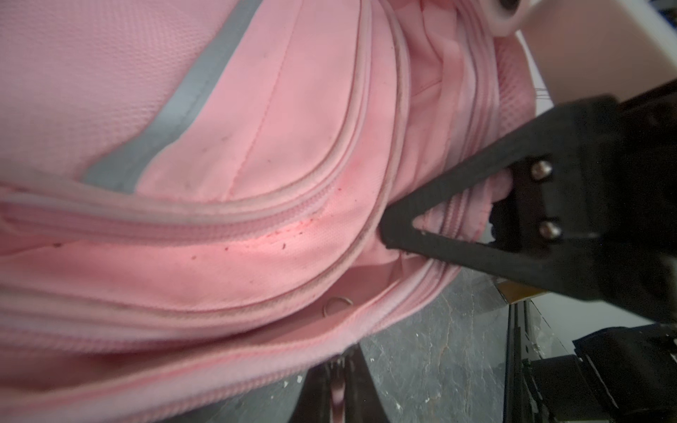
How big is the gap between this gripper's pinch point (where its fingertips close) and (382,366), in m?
0.116

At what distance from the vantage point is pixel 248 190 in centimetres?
7.9

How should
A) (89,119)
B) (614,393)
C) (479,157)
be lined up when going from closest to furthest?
(89,119) < (479,157) < (614,393)

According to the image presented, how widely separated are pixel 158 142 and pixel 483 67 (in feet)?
0.441

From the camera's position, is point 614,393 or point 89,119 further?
point 614,393

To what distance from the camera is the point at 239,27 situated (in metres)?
0.095

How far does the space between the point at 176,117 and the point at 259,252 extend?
48 mm

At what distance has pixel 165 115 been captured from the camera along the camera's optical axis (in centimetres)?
7.4

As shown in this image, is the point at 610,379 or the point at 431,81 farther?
the point at 610,379

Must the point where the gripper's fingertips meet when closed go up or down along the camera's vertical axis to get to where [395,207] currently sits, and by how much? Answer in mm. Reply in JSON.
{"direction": "up", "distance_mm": 53}

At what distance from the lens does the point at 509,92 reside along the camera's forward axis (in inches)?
4.21

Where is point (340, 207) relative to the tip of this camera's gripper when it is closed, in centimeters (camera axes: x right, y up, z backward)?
(0.1, 5.3, -0.3)

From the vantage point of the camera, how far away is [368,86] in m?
0.117

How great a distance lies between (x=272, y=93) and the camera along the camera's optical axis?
9.5 centimetres

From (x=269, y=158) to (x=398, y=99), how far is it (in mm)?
74

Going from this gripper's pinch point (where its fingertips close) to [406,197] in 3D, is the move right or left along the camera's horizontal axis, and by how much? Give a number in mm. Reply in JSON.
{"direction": "right", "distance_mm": 29}

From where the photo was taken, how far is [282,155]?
0.291 feet

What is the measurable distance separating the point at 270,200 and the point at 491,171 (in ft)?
0.275

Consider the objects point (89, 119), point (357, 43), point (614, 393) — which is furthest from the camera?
point (614, 393)

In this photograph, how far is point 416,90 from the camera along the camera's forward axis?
0.403 ft

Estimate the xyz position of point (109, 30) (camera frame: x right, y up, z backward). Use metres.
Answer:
(-0.070, 0.053, -0.073)

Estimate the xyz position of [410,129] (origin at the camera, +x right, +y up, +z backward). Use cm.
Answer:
(3.6, 3.9, -11.7)

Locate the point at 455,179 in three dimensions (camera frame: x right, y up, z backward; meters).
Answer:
(0.047, 0.013, -0.094)

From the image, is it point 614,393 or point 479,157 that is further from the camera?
point 614,393

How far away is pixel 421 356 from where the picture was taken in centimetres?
22.0

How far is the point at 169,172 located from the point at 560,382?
43.0 cm
